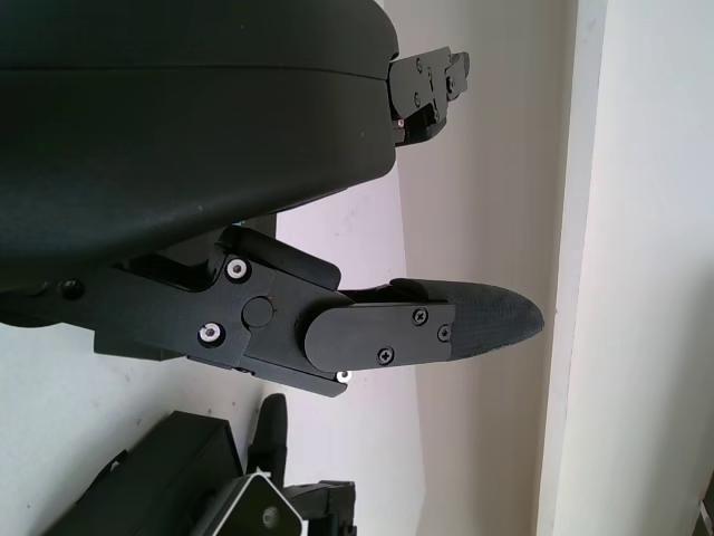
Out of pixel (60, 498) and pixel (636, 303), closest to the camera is pixel (60, 498).
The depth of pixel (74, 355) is 190 millimeters.
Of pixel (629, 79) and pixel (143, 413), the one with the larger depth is pixel (629, 79).
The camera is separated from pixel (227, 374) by 290 millimeters.
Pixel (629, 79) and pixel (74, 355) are 544 millimeters apart.
